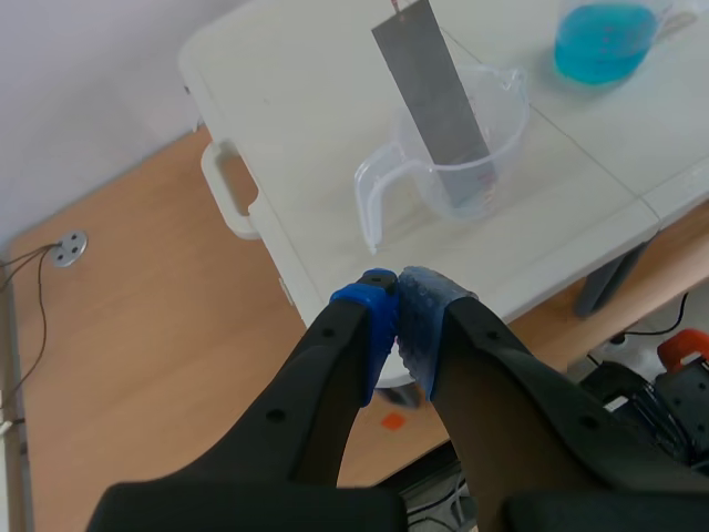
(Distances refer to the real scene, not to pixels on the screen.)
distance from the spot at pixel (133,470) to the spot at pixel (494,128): 59 cm.
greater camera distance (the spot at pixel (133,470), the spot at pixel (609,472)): The spot at pixel (133,470).
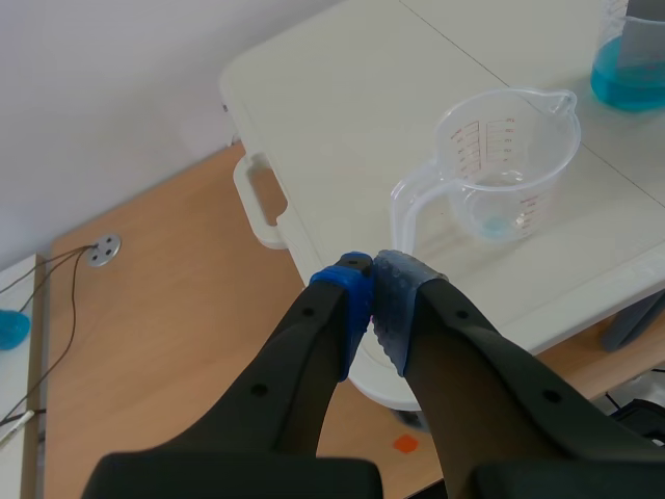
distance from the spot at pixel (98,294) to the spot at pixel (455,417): 77 cm.
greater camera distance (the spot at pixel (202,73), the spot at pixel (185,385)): The spot at pixel (202,73).
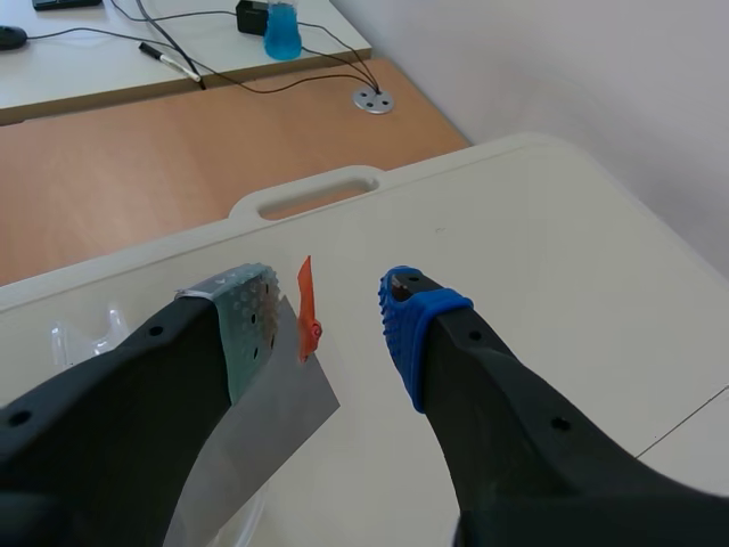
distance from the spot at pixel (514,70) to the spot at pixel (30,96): 72 cm.
